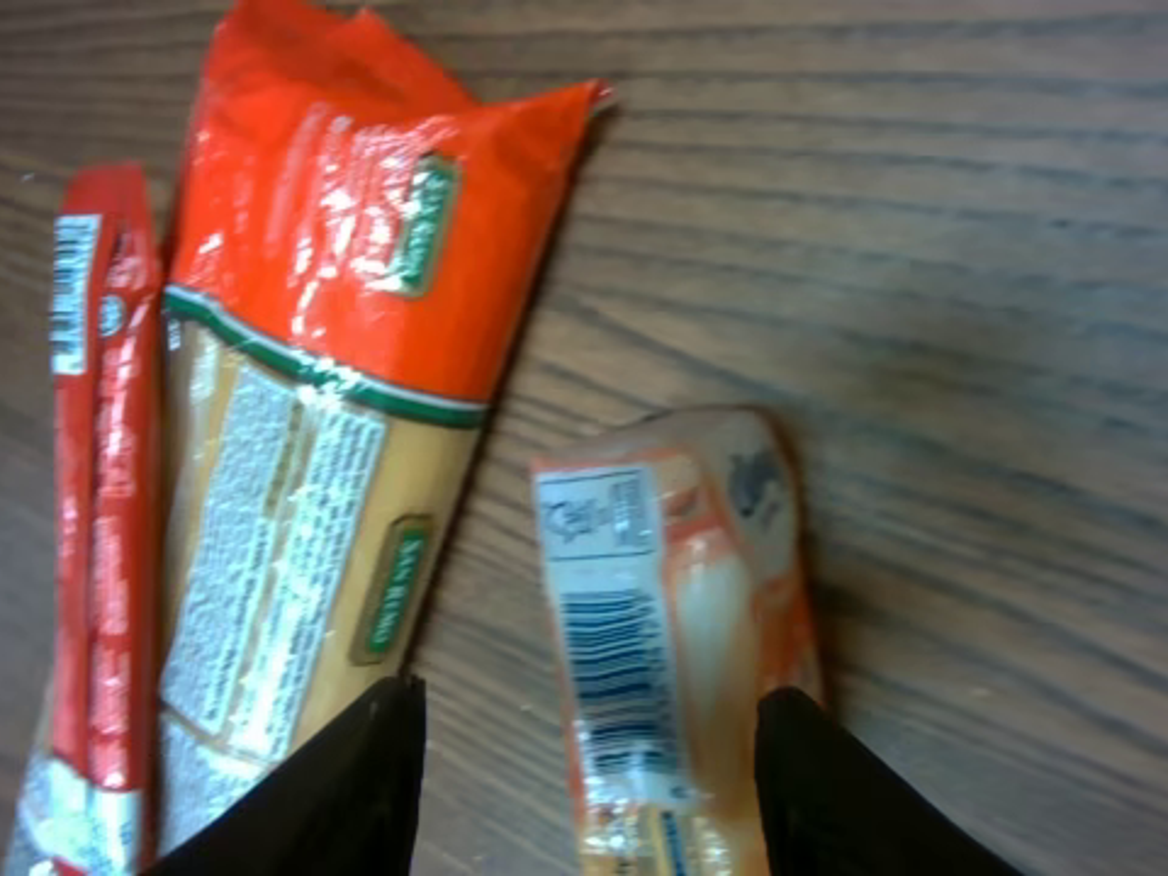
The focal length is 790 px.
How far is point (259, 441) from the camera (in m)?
0.148
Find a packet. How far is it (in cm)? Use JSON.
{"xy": [373, 193], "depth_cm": 13.6}
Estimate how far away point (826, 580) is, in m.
0.142
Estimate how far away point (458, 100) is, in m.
0.155
